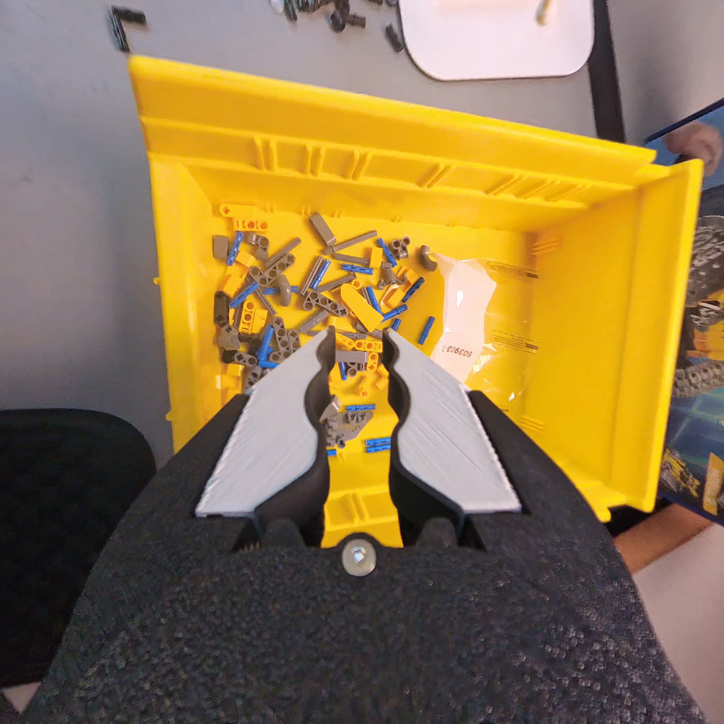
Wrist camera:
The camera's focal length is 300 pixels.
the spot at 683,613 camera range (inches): 11.9
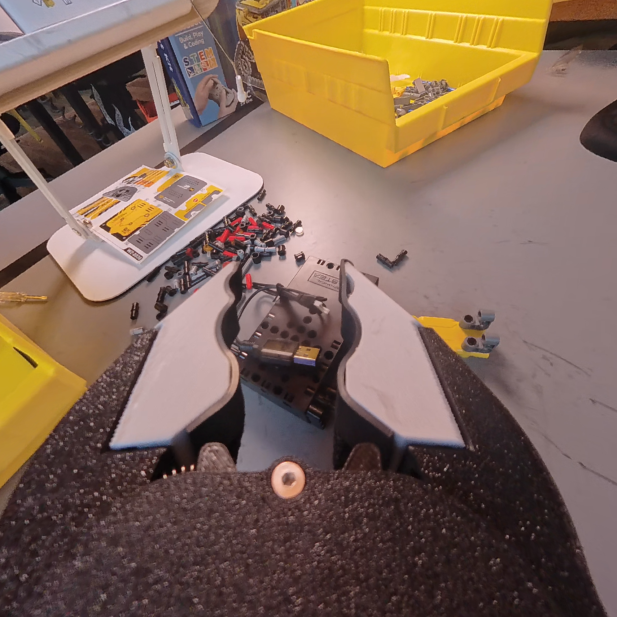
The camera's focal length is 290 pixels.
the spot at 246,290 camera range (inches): 9.7
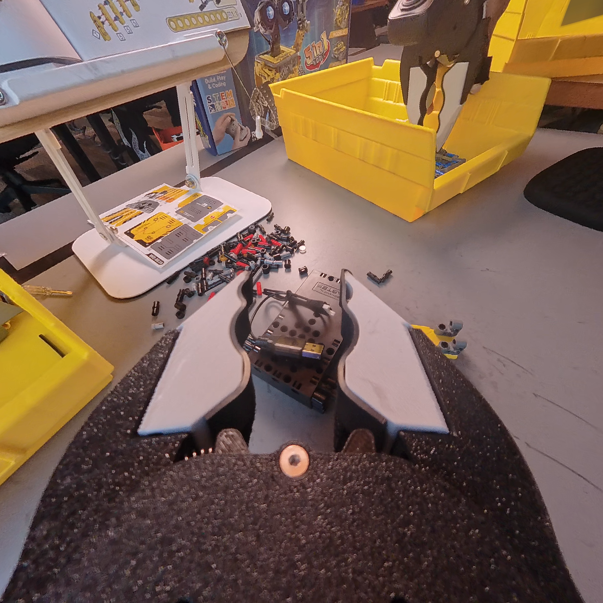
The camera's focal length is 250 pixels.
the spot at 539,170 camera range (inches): 14.2
